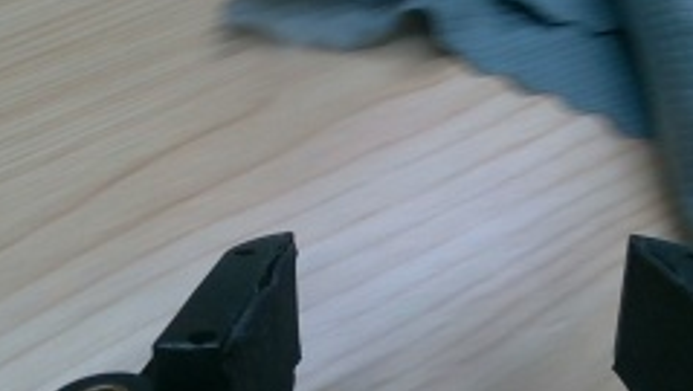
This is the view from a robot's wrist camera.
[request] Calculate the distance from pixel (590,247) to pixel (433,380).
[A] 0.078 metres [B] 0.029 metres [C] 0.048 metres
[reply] C
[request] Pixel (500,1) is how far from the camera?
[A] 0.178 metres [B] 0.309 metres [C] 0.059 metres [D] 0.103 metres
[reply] A
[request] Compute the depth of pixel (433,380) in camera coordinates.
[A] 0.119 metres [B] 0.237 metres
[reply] A
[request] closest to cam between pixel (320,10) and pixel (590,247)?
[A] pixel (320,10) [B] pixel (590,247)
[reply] B
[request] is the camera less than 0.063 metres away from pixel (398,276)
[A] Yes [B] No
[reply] B
